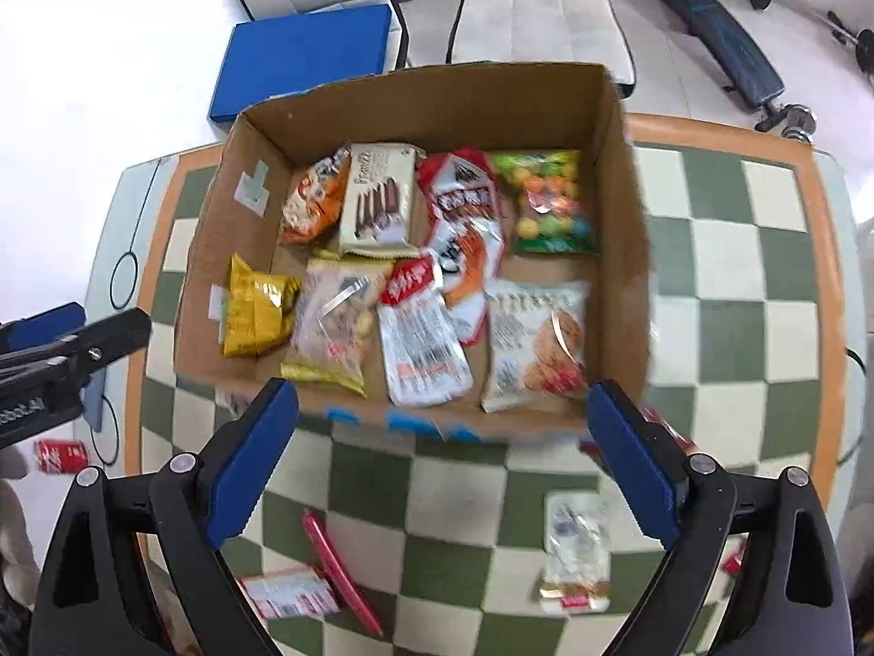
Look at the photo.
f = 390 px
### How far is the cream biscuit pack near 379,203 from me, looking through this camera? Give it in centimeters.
~32.1 centimeters.

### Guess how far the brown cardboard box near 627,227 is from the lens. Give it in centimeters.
~21.8 centimeters.

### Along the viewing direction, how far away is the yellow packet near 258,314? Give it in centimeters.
~29.9 centimeters.

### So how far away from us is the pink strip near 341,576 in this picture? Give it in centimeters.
~26.6 centimeters.

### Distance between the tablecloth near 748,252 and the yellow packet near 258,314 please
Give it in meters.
~0.441 meters.

